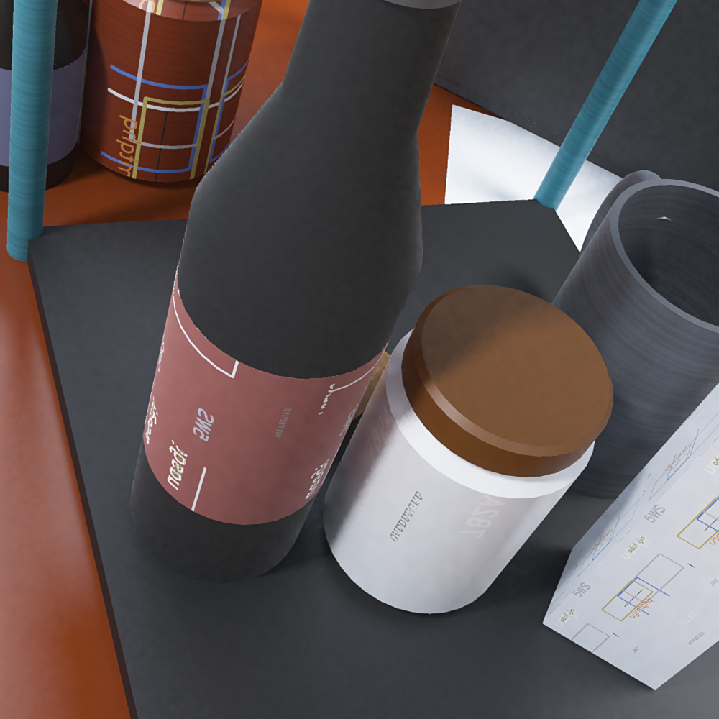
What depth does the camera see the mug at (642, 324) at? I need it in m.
0.352 m.
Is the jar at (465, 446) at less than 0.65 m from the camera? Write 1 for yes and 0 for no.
1
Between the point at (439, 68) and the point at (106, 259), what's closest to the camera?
The point at (106, 259).
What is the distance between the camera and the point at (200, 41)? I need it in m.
0.418 m.
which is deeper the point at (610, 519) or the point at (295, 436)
The point at (610, 519).
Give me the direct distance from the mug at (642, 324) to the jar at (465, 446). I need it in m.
0.093 m.
